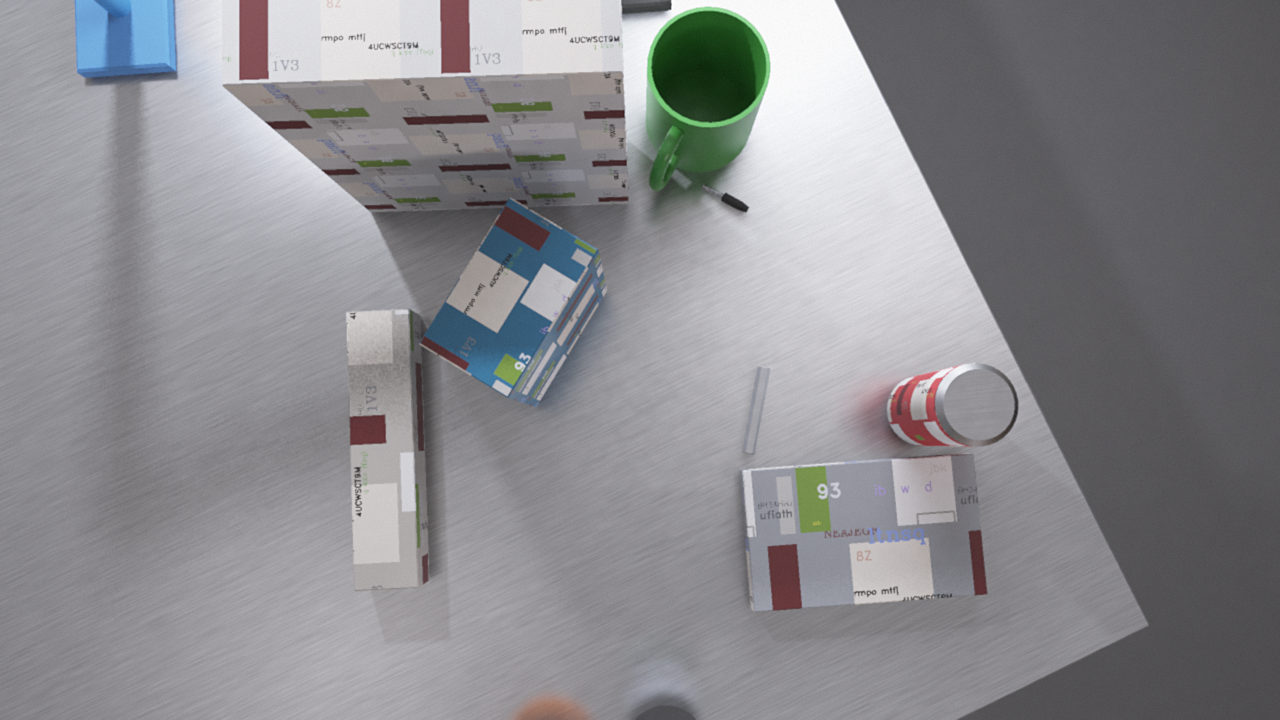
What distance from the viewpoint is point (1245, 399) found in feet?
4.887

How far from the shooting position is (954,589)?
29.19 inches

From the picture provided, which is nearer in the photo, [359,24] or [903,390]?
[359,24]

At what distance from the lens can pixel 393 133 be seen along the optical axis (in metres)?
0.592

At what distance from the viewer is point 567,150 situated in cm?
63.8

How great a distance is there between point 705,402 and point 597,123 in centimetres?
26.4

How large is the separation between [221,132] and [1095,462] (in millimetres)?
1249

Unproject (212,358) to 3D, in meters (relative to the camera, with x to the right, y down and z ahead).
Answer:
(-0.327, -0.001, 0.778)

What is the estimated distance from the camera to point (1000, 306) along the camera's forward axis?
1.500 metres

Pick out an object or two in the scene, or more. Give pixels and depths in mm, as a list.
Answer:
- plug [727,199]: 781 mm

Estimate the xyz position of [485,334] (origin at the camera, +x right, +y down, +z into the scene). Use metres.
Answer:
(-0.093, -0.015, 0.611)

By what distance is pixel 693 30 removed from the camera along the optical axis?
714mm

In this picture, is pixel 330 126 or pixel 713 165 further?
pixel 713 165

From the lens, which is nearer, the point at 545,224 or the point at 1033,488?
the point at 545,224

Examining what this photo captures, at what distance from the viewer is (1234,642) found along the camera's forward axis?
1.462m

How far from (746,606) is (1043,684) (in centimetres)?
89.8

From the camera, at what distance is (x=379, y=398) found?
736 mm

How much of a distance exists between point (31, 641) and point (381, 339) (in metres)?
0.350
